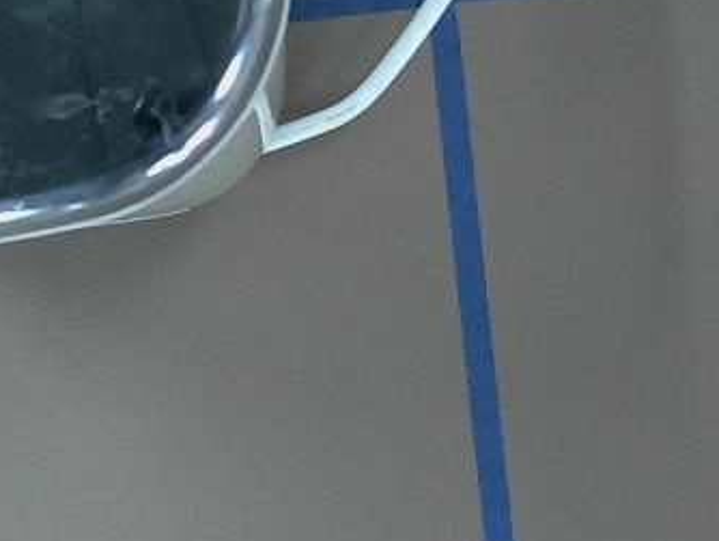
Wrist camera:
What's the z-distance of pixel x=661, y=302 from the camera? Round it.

36 centimeters

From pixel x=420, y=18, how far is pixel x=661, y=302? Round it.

13 centimeters

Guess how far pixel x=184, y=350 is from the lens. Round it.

35 centimeters

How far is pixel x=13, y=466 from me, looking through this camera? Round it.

34 centimeters

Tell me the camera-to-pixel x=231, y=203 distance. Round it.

34 centimeters

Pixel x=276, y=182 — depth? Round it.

34 centimeters

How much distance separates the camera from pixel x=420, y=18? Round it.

33 centimeters

